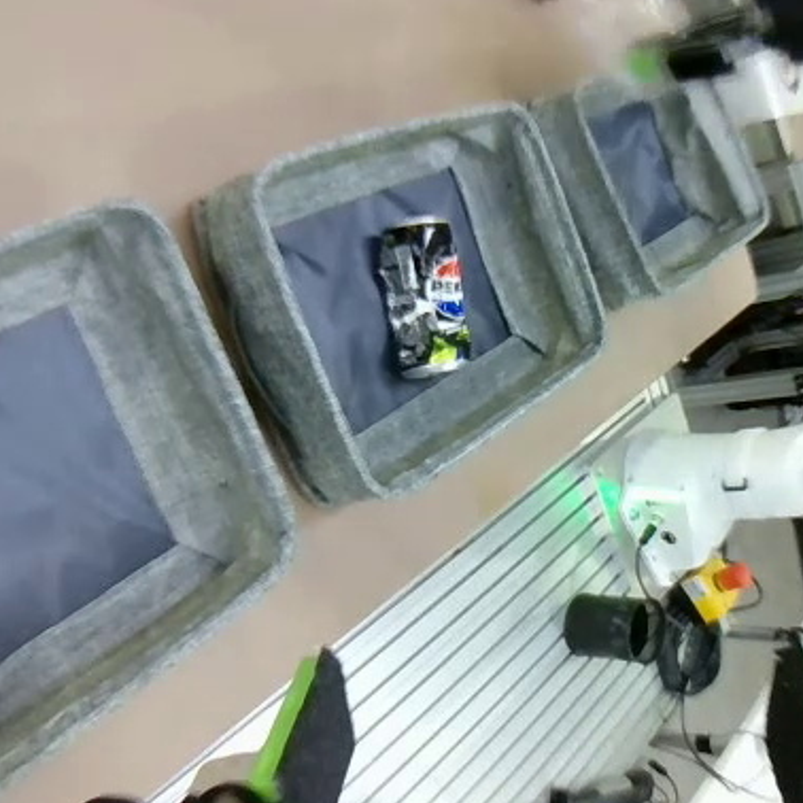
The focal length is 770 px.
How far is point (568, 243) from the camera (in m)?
0.62
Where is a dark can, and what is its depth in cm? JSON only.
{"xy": [419, 264], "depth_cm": 54.0}
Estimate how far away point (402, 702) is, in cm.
74.3
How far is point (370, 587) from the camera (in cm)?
55.0
